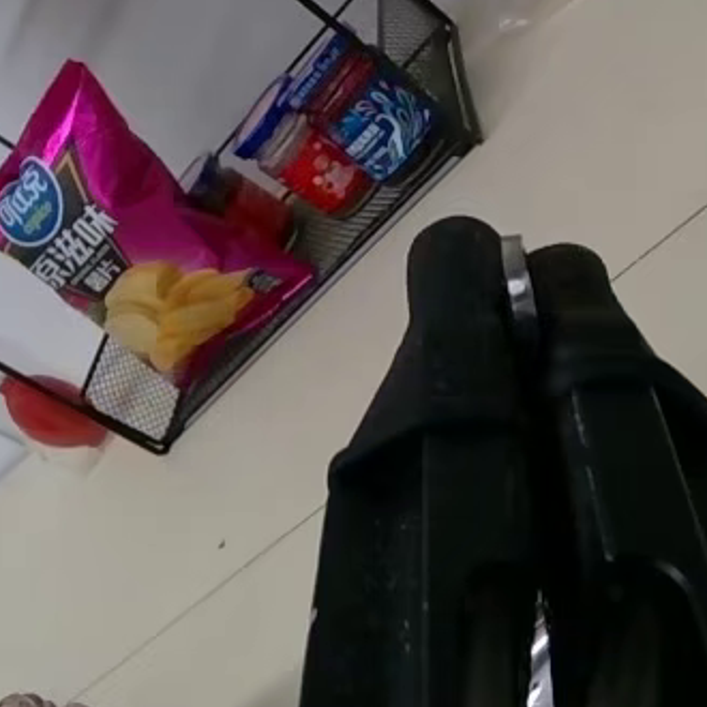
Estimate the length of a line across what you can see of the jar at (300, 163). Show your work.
Real size ≈ 8.3 cm
Edges: (255, 107), (343, 215)
Size in pixels = sqrt((343 - 255)^2 + (215 - 107)^2) = 139 px
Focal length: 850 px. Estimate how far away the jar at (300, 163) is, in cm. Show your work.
Distance = focal length * real size / size in pixels = 850 * 8.3 / 139 = 50.8 cm
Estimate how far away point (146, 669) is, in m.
0.381
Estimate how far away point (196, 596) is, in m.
0.387
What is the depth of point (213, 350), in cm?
53.6
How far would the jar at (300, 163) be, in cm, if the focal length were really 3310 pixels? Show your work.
Distance = focal length * real size / size in pixels = 3310 * 8.3 / 139 = 197.6 cm
